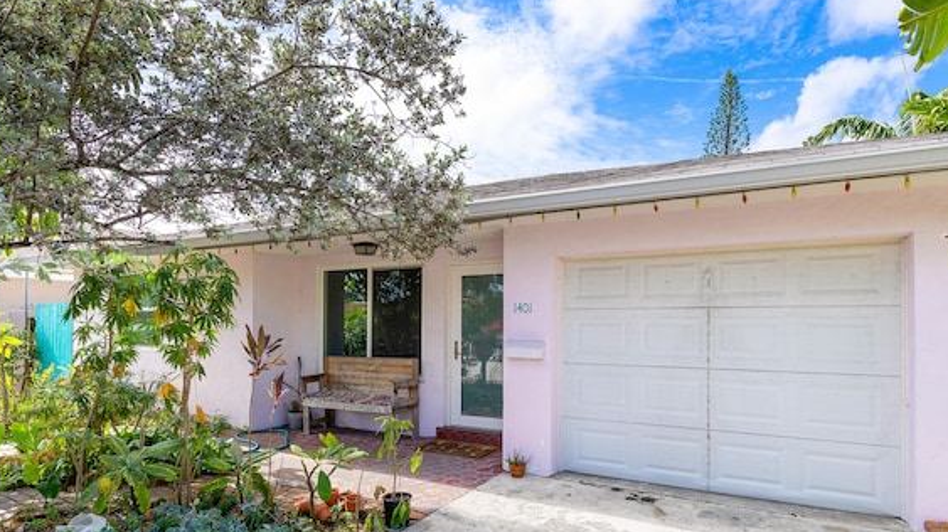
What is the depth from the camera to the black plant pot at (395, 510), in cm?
421.5
